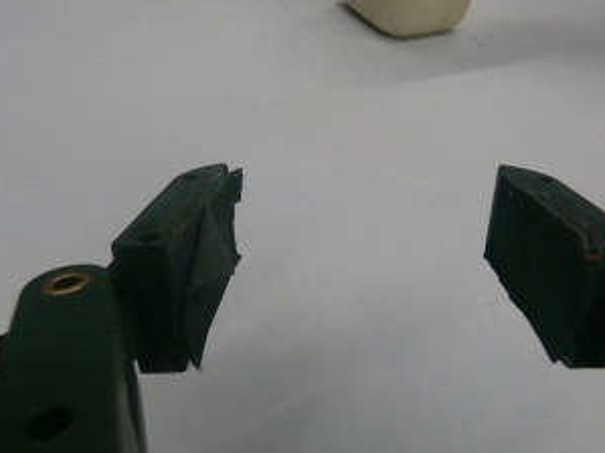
pixel <401, 405> observed depth:
136 millimeters
estimated depth of pixel <98, 59>:
255 millimeters
camera range to pixel <23, 17>:
278 millimeters
extra camera distance pixel <510, 132> compared to pixel <442, 304>:
84 millimeters
3D distance between pixel <510, 132> and pixel <98, 59>:
239 millimeters
depth at pixel <201, 128>:
221 millimeters
distance camera to pixel <361, 191>:
201 millimeters
